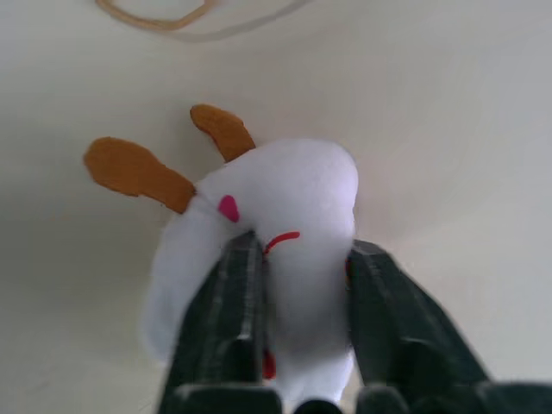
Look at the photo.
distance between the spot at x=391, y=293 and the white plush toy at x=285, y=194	35 mm
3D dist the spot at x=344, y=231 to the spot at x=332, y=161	19 mm
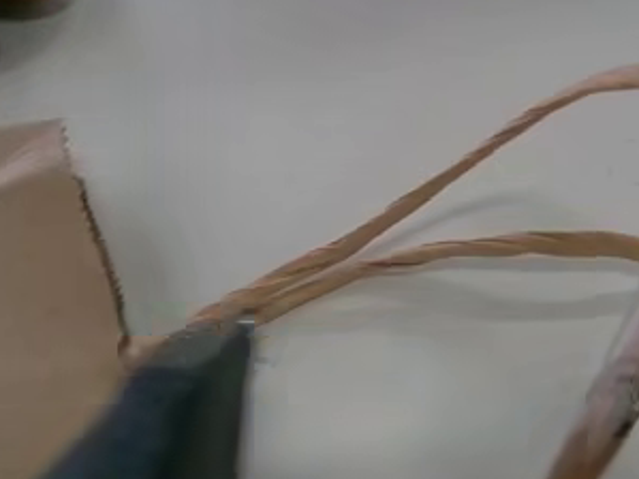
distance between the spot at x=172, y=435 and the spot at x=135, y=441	3 mm
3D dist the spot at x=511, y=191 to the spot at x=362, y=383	45 mm
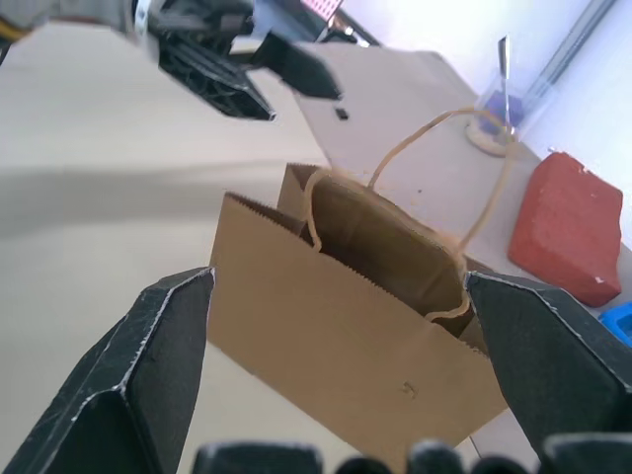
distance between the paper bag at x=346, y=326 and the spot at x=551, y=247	342 mm
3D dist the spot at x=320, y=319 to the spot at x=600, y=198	523 mm
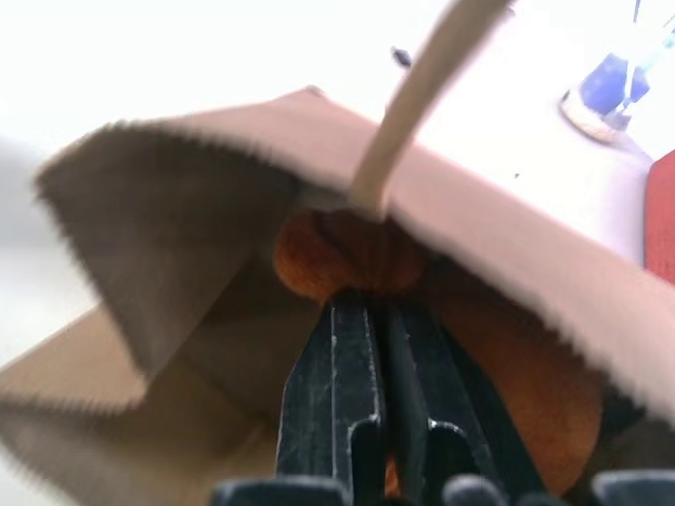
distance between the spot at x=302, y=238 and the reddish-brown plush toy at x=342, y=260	11 mm
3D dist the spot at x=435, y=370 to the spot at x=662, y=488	29 mm
